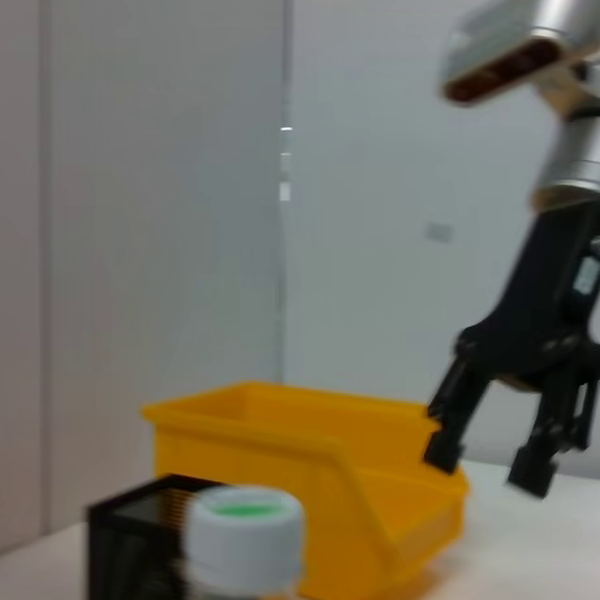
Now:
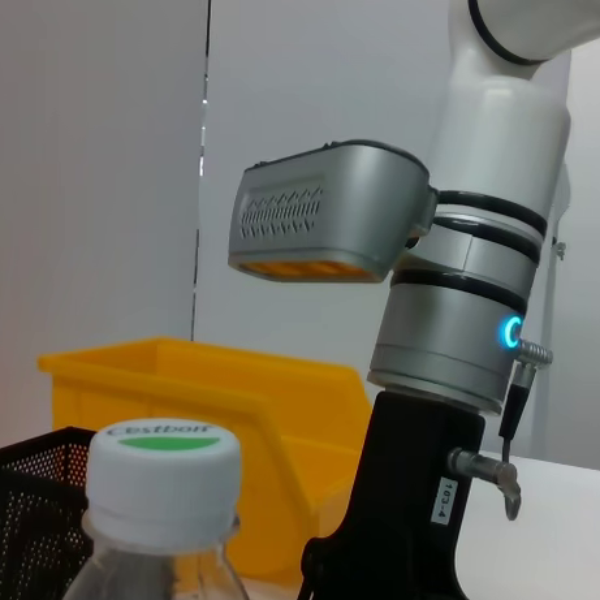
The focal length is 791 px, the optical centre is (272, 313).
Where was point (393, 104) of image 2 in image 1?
[459, 145]
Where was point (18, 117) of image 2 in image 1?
[114, 190]
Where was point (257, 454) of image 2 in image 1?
[337, 493]
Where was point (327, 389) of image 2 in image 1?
[403, 427]
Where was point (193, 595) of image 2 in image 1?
out of view
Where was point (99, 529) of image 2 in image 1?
[197, 577]
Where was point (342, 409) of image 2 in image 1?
[419, 445]
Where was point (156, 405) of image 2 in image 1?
[245, 449]
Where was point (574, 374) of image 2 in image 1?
out of view
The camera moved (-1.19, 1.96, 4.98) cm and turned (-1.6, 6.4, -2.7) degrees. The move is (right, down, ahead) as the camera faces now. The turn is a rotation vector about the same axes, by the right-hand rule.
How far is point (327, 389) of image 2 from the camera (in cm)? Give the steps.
Match in image 1: (403, 427)
Lens distortion: small
Corrected for the turn = (403, 427) rotated by (1.6, -6.4, 2.7) degrees = (308, 407)
Parallax in x = 308 - 327 = -19 px
Pixels from centre = 308 - 272 = 36 px
Depth = (focal length × move right - pixels from centre × move ahead) / parallax = (791 × (-1.19) - 36 × 4.98) / (-19) = (-941.29 - 179.28) / (-19) = -1120.57 / (-19) = 59.0 cm
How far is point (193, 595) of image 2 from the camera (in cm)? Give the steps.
Match in image 1: out of view, so can't triangulate
Depth by eye ≈ 15.8 cm
